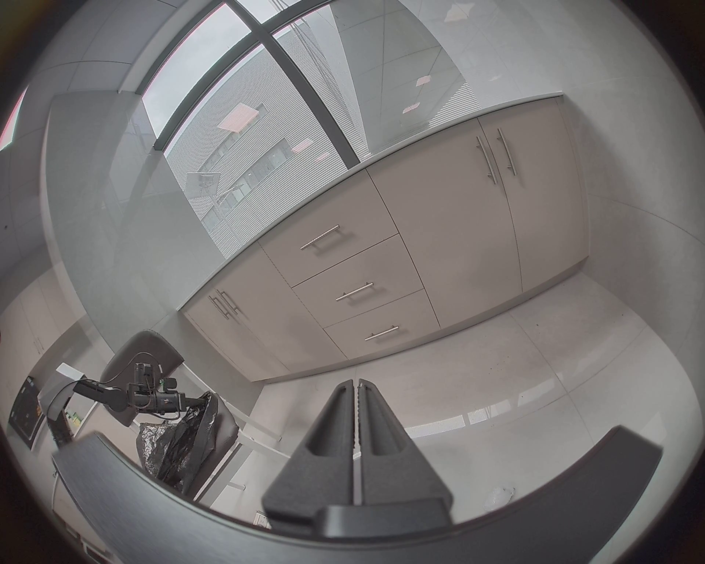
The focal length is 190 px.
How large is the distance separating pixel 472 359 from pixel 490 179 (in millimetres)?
652

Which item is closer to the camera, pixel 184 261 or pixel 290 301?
pixel 290 301

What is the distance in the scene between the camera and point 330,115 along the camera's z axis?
2.469 feet

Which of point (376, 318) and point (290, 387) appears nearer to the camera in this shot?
point (376, 318)

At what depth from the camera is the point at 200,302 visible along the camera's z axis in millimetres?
833

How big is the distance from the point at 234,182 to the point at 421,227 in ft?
3.938

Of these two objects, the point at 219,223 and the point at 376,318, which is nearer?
the point at 376,318

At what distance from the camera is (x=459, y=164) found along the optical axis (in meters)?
0.451

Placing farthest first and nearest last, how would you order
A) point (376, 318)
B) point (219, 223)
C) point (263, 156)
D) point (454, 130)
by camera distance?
point (219, 223) > point (263, 156) > point (376, 318) > point (454, 130)

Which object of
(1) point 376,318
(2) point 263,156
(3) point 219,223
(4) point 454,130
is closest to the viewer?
(4) point 454,130

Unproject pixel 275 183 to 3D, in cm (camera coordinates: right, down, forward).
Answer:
(-46.8, -60.9, 103.5)

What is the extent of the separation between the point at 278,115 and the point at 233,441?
1.436 metres

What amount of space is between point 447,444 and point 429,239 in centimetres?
66.3

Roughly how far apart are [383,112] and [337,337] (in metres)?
1.123

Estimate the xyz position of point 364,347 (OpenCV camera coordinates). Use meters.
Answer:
(0.058, 0.291, 0.833)

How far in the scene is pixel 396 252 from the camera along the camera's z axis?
1.988ft

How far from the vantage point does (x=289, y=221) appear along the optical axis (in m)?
0.595

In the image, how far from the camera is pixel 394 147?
456 millimetres

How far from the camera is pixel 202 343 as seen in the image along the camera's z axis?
3.095ft

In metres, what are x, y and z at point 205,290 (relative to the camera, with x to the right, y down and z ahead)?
(-0.719, 0.039, 0.790)

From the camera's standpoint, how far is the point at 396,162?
18.79 inches

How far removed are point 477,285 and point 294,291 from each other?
696 millimetres

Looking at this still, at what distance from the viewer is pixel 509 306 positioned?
70.8cm
